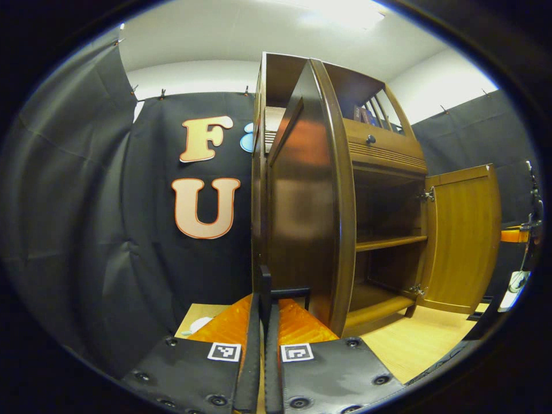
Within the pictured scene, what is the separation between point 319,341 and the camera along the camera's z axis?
0.06 metres

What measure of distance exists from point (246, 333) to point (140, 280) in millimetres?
861

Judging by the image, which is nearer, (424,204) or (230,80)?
(424,204)

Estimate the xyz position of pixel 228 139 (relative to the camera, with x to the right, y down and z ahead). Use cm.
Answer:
(-22.6, -37.3, 81.4)

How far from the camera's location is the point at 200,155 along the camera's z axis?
0.78m

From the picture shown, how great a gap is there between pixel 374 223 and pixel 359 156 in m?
0.49

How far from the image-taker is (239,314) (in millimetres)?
95

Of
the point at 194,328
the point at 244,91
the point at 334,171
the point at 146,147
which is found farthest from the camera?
the point at 244,91

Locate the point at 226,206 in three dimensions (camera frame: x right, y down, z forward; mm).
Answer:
(-213, -5, 769)

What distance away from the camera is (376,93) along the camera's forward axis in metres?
0.63

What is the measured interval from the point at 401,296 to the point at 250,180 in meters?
0.85

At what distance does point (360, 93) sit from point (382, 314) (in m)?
1.06

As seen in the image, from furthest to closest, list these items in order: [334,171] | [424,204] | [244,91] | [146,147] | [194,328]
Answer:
[244,91] > [146,147] > [424,204] > [194,328] > [334,171]

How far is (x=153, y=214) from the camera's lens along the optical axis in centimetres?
75.2

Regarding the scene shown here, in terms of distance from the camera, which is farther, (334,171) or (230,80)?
(230,80)

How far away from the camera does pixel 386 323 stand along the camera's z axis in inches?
17.85

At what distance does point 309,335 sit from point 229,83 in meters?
1.37

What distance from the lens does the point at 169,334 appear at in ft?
2.00

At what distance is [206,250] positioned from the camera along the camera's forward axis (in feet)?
2.51

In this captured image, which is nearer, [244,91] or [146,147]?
[146,147]

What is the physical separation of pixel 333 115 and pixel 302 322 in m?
0.17

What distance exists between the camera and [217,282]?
2.505ft

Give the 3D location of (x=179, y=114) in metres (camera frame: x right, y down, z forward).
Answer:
(-0.533, -0.597, 0.810)
